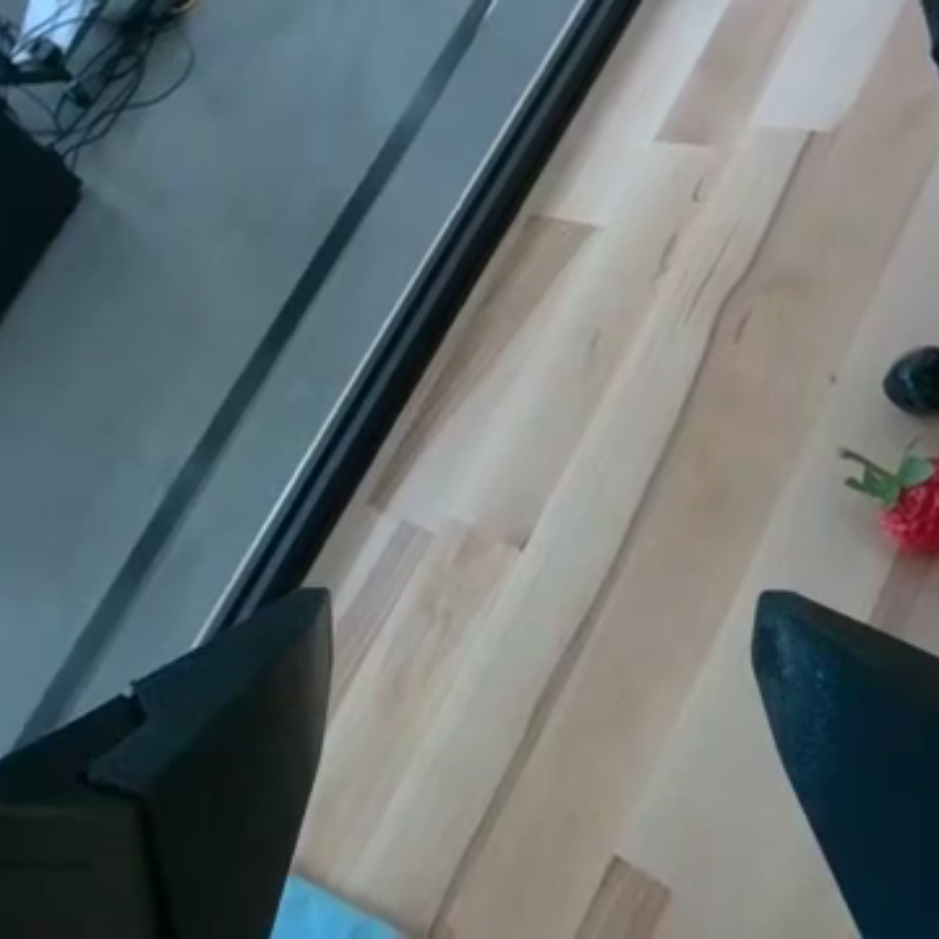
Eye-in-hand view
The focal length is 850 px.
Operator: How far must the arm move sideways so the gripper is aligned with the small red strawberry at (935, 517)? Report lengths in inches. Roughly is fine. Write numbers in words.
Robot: right: five inches
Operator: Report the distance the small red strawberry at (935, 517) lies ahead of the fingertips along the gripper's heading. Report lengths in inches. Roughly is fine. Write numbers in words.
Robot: six inches
